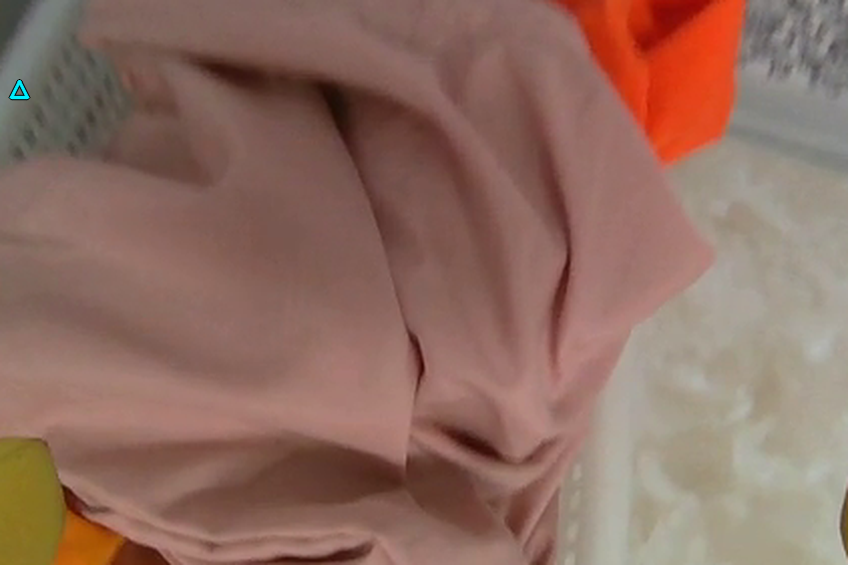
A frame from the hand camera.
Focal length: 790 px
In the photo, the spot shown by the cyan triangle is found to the left of the gripper.
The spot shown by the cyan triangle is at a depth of 0.315m.
